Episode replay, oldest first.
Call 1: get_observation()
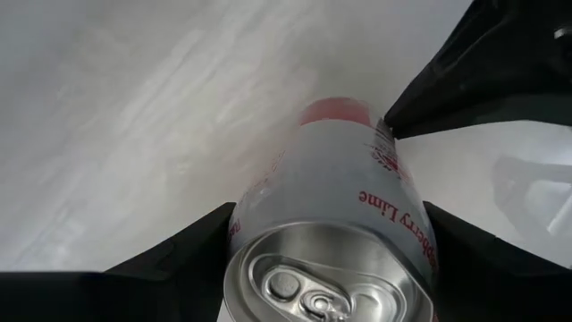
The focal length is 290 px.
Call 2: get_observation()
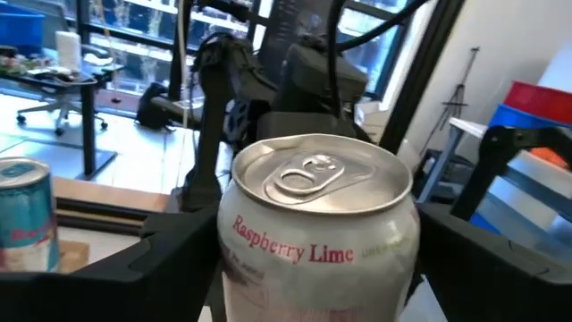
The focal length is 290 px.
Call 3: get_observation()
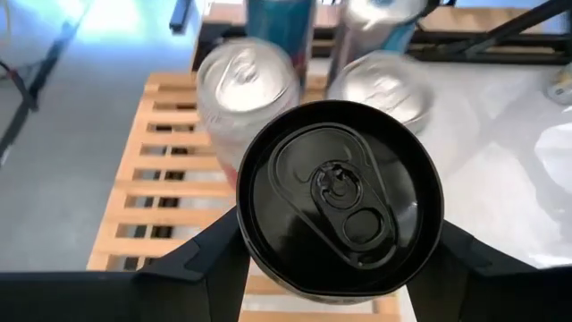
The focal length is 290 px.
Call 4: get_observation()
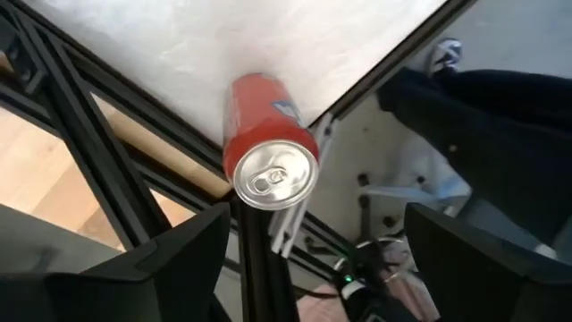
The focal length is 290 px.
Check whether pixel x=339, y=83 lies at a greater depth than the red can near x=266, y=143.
yes
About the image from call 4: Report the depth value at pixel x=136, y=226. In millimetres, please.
~179 millimeters
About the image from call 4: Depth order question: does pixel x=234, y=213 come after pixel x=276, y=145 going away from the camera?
yes
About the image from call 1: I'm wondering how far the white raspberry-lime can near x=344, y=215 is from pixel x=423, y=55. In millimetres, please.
~209 millimeters
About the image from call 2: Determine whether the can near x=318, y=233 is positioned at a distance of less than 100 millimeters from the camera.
yes
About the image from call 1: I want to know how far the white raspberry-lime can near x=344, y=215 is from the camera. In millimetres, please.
~79 millimeters
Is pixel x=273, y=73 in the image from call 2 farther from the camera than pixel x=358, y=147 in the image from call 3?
yes
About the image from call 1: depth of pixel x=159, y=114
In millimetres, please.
~194 millimeters
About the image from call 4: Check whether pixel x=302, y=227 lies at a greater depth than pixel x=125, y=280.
yes
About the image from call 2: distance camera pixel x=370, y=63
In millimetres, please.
~3514 millimeters
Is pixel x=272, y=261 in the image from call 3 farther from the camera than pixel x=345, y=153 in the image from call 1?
no
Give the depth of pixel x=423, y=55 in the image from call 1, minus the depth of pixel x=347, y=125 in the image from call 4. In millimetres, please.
-103 millimeters
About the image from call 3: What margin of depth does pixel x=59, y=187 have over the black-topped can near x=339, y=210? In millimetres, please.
~1262 millimeters
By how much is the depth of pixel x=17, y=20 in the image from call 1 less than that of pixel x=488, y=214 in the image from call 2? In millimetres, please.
2103 millimeters
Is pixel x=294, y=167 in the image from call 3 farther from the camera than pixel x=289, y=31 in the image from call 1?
no
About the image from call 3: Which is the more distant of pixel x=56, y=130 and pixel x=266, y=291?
pixel x=56, y=130
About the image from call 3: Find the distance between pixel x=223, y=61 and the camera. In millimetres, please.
~172 millimeters
